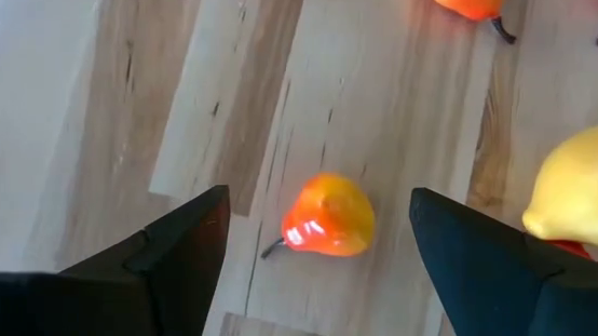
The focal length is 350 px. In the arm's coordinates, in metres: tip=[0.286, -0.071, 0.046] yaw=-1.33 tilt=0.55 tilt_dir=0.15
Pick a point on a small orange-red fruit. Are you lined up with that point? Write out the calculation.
Small orange-red fruit: pixel (329, 215)
Spot straight below the gripper: (315, 209)
Gap right in the image ≈ 0.005 m
Gap up in the image ≈ -0.002 m
Image right, in the arm's axes = (cos(yaw), sin(yaw)) = (cos(-1.33), sin(-1.33)) = (0.238, -0.971)
Image up, in the arm's axes = (-sin(yaw), cos(yaw)) = (0.971, 0.238)
Move = gap right × image right + gap up × image up = 0.005 × (0.238, -0.971) + (-0.002) × (0.971, 0.238) = (-0.001, -0.005) m
New position = tip + move = (0.286, -0.071) + (-0.001, -0.005) = (0.285, -0.076) m
Distance to move = √((-0.001)² + (-0.005)²) = 0.005 m
Lined up (within 0.02 m)? 0.005 < 0.02, so yes
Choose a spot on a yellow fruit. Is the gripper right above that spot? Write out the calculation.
Yellow fruit: pixel (588, 188)
Spot straight below the gripper: (315, 209)
Gap right in the image ≈ 0.091 m
Gap up in the image ≈ 0.006 m
Image right, in the arm's axes = (cos(yaw), sin(yaw)) = (cos(-1.33), sin(-1.33)) = (0.238, -0.971)
Image up, in the arm's axes = (-sin(yaw), cos(yaw)) = (0.971, 0.238)
Move = gap right × image right + gap up × image up = 0.091 × (0.238, -0.971) + 0.006 × (0.971, 0.238) = (0.027, -0.087) m
New position = tip + move = (0.286, -0.071) + (0.027, -0.087) = (0.313, -0.158) m
Distance to move = √(0.027² + (-0.087)²) = 0.091 m
Lined up (within 0.02 m)? 0.091 ≥ 0.02, so no
